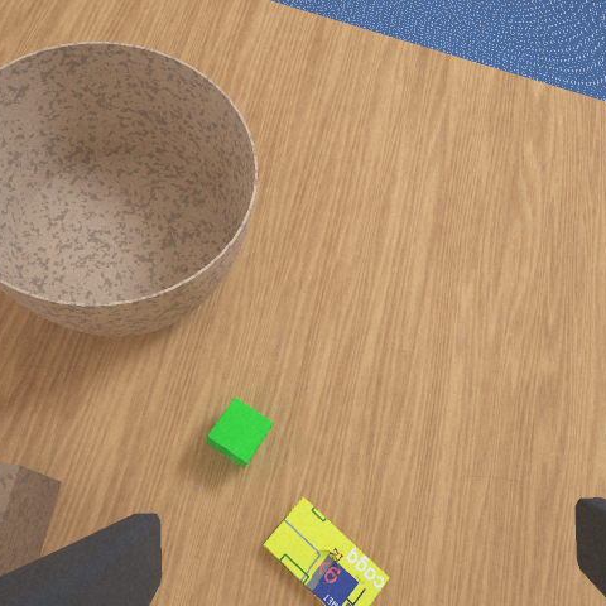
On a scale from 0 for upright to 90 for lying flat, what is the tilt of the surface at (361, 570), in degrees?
90

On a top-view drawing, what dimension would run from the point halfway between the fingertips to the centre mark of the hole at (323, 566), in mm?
43

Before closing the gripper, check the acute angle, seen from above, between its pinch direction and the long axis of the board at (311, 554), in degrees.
43

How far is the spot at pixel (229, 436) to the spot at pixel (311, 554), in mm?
92

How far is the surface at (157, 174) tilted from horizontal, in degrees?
0

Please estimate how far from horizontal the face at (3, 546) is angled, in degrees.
90

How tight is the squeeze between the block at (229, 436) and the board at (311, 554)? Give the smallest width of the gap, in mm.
41

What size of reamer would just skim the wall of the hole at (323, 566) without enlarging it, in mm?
19

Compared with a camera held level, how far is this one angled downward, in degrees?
67

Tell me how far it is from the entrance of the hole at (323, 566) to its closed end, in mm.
5

